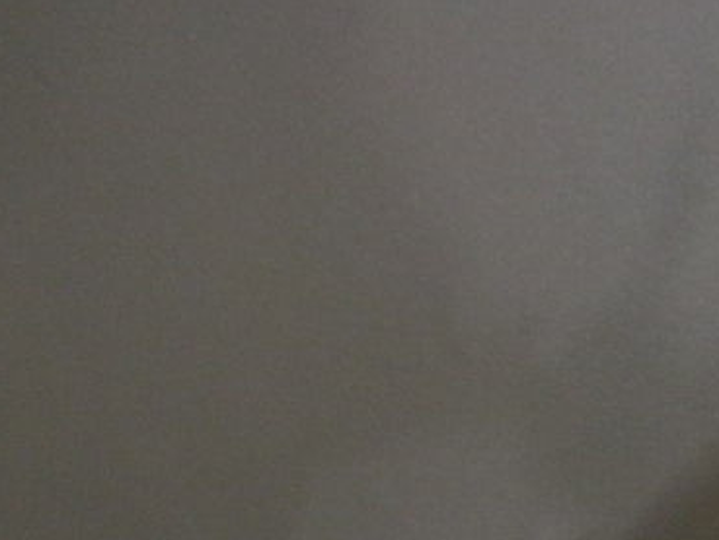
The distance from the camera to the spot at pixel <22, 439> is 15.4 centimetres.
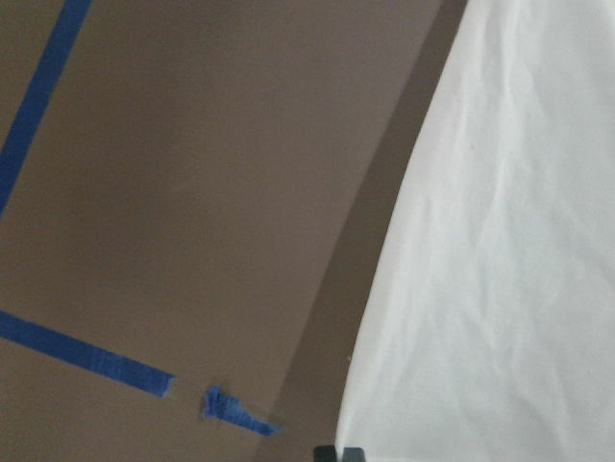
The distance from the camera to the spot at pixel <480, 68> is 19.2 centimetres.
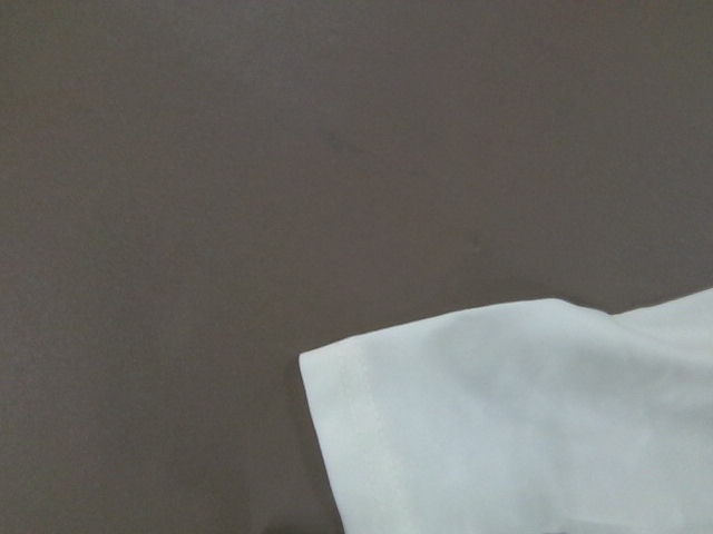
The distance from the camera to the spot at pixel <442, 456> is 15.2 centimetres.
